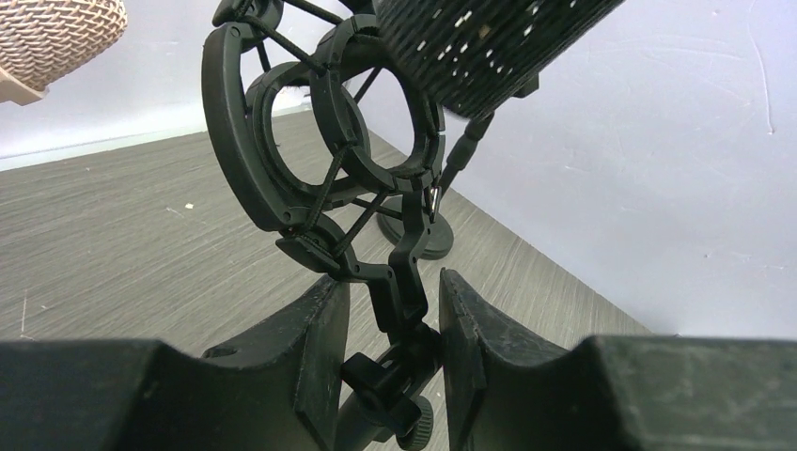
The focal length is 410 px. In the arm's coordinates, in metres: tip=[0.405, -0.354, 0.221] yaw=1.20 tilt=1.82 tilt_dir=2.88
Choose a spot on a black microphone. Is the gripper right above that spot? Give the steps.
Black microphone: pixel (472, 47)
Going straight down, the gripper lands at: (391, 276)
Error right in the image ≈ -0.015 m (measured in the arm's xy plane; from this camera angle, the point appears right of the landing spot)
Error up in the image ≈ -0.021 m (measured in the arm's xy plane; from this camera angle, the point appears above the landing spot)
Image right, in the arm's axes = (cos(yaw), sin(yaw)) = (cos(1.20), sin(1.20)) = (0.362, 0.932)
Image up, in the arm's axes = (-sin(yaw), cos(yaw)) = (-0.932, 0.362)
Move = error right * image right + error up * image up = -0.015 * (0.362, 0.932) + (-0.021) * (-0.932, 0.362) = (0.014, -0.022) m
Goal = tip + move = (0.405, -0.354) + (0.014, -0.022) = (0.419, -0.376) m
Distance to move = sqrt(0.014^2 + (-0.022)^2) = 0.026 m
Lined up (within 0.02 m)? 0.026 >= 0.02, so no
